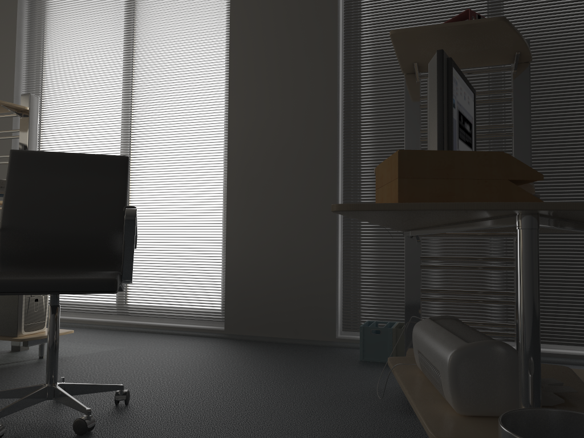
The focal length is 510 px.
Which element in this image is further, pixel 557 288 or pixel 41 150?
pixel 41 150

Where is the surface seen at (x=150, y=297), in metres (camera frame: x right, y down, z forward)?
(-1.07, 0.59, 3.83)

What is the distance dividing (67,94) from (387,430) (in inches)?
147

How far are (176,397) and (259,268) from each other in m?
1.42

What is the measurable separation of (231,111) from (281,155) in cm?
51

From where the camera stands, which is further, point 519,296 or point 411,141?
point 411,141

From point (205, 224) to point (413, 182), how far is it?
2.94 metres

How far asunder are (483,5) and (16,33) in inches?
147

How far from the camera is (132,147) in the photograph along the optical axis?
3.98 metres

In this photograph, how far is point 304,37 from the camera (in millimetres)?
3468

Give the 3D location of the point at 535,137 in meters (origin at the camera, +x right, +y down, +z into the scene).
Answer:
(1.46, -0.49, 3.03)

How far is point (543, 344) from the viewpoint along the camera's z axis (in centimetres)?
303

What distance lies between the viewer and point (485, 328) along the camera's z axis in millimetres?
3067

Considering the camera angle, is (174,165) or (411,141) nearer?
(411,141)

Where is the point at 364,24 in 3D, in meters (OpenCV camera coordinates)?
(0.49, -1.31, 3.41)

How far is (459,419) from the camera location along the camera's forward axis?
1075mm

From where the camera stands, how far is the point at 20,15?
4.35 m

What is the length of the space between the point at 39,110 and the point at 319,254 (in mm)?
2747

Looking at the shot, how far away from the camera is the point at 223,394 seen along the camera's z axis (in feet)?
7.20

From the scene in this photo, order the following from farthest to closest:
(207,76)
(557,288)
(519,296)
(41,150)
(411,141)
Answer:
(41,150), (207,76), (557,288), (411,141), (519,296)

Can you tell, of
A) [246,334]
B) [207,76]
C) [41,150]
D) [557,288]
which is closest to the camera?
[557,288]

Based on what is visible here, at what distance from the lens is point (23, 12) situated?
4.37 metres

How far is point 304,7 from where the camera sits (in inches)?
137
